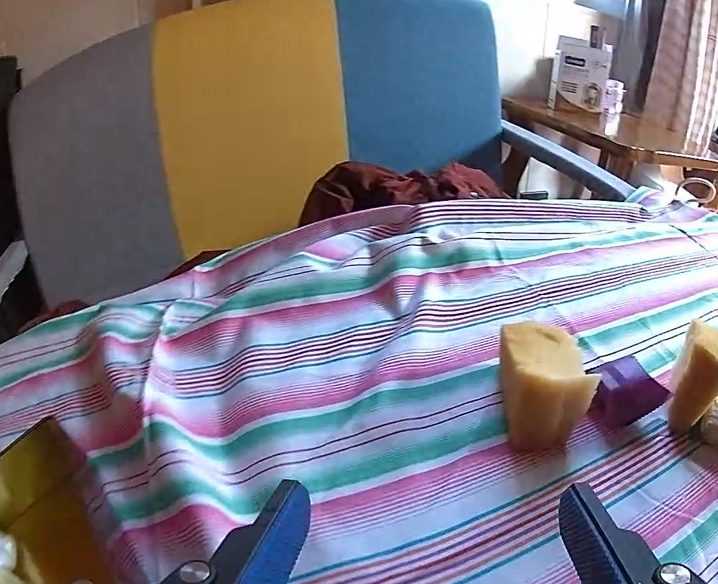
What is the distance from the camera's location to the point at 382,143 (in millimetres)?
880

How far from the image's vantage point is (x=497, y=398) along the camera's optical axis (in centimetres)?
27.2

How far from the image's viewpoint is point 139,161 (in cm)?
76.4

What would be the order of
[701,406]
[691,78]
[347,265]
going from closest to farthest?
[701,406]
[347,265]
[691,78]

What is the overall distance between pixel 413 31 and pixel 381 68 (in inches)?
4.78

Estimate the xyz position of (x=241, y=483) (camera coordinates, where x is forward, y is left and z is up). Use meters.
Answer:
(0.236, 0.077, -0.113)

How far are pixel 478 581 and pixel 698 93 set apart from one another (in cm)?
172.0

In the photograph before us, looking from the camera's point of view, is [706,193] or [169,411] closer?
[169,411]

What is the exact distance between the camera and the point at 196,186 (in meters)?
0.816

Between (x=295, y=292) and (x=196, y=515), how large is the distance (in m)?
0.211

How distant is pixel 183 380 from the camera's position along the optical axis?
1.015 feet

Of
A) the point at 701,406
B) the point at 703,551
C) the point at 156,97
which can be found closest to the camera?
the point at 703,551

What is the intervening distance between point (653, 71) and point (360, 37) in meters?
1.118

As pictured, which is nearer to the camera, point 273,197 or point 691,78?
point 273,197

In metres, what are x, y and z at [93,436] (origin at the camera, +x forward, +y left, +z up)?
(0.269, 0.211, -0.097)

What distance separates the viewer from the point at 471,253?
1.318 feet

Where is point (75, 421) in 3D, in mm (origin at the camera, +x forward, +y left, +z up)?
(283, 239, -90)

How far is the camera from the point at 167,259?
854mm

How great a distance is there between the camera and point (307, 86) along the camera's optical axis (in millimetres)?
800

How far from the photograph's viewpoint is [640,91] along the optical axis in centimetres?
120.6

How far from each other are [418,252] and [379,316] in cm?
8.2

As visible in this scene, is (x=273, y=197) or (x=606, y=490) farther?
(x=273, y=197)

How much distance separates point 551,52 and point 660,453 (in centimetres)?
139.3
